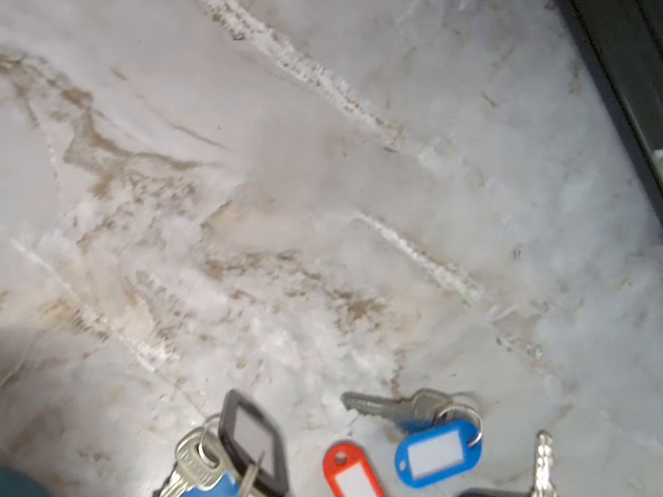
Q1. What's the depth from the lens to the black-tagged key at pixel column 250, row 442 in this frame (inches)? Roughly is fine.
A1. 8 in

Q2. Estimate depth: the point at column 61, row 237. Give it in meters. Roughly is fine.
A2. 0.19 m

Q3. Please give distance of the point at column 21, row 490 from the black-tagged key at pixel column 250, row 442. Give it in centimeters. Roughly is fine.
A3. 11 cm

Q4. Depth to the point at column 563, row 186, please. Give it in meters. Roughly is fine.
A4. 0.23 m

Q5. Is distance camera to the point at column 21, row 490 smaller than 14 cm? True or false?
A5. false

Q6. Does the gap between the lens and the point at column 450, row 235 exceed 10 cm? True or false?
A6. true

